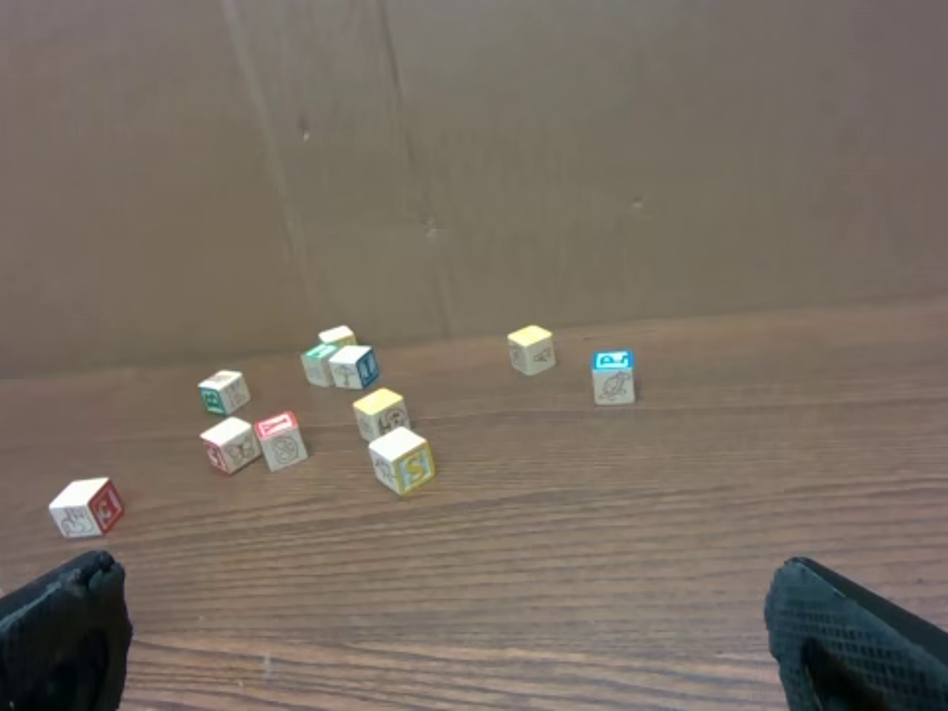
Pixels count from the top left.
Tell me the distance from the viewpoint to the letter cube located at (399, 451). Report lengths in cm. 43
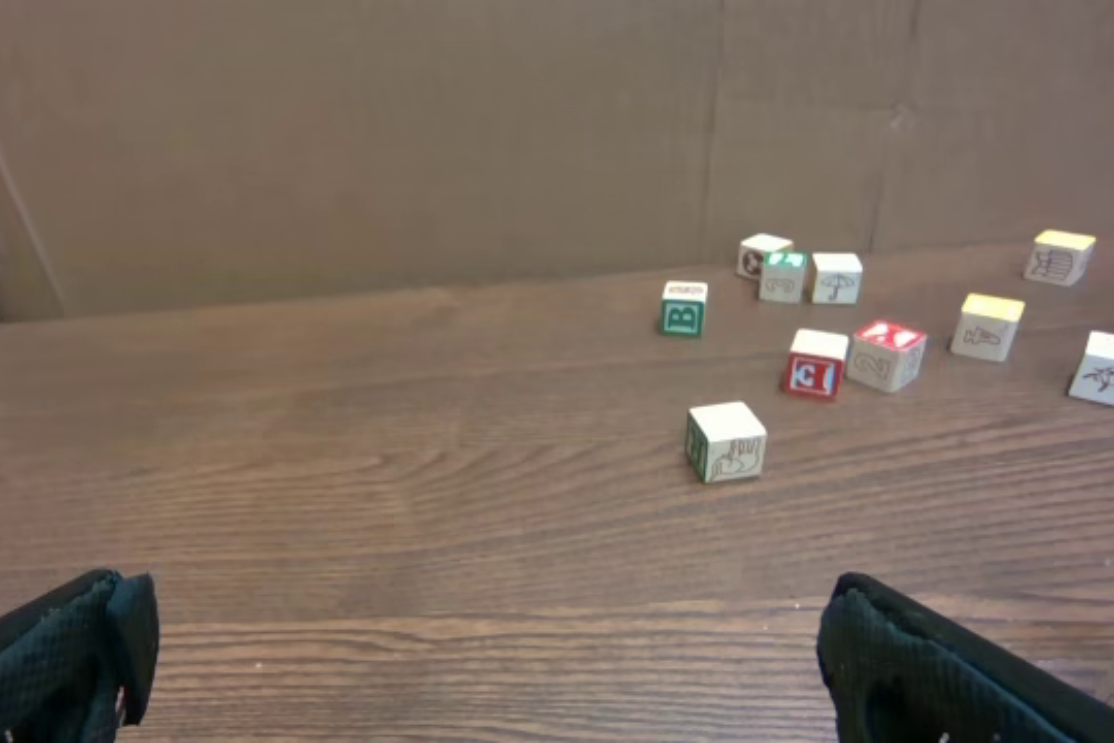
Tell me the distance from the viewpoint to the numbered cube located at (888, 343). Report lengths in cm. 40
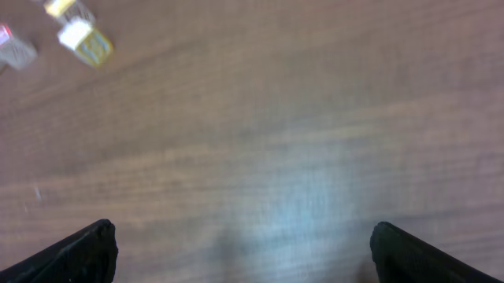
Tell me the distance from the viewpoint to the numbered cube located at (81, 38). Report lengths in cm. 25
